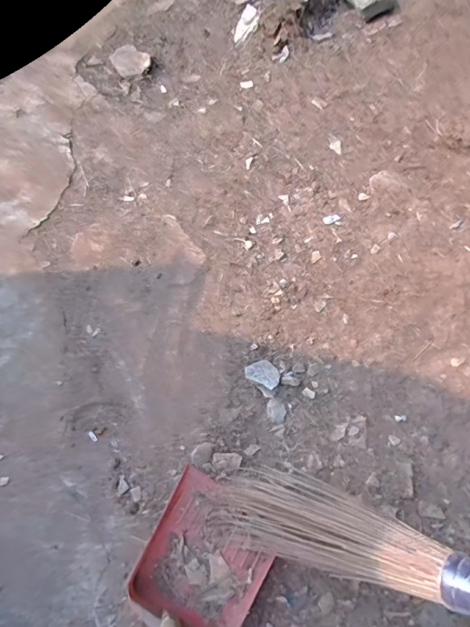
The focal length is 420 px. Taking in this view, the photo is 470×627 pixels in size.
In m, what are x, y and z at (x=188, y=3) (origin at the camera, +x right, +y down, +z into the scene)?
(-0.188, -1.261, 1.698)

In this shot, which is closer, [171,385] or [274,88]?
[171,385]

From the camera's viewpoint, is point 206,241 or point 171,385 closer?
point 171,385

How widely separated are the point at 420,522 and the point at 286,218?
83.6 cm

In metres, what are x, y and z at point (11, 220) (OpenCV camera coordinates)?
(-0.675, -0.282, 1.261)

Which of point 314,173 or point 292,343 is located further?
point 314,173

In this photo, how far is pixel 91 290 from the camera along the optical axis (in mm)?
1167

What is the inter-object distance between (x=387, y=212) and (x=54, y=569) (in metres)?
1.218

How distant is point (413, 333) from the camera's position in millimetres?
1063

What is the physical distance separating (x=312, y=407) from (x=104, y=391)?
20.62 inches

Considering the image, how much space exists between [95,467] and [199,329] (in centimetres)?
41.8

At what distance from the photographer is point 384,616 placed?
2.902ft

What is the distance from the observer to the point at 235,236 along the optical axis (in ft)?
3.958

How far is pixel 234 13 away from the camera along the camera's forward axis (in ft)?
5.373

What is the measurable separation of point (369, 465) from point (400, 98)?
114.9 centimetres

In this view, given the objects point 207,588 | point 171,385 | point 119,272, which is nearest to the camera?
point 207,588

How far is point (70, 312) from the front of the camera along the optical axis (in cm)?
114.6

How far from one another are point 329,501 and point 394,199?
2.859ft

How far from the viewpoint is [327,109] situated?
137.9 cm

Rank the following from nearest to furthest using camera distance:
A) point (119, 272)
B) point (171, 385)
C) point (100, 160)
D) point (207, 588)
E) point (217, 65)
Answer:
1. point (207, 588)
2. point (171, 385)
3. point (119, 272)
4. point (100, 160)
5. point (217, 65)

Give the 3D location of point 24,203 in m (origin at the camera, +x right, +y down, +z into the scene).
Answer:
(-0.646, -0.337, 1.281)

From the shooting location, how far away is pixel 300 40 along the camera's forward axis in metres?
1.471

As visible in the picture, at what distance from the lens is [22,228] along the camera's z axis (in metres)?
1.253
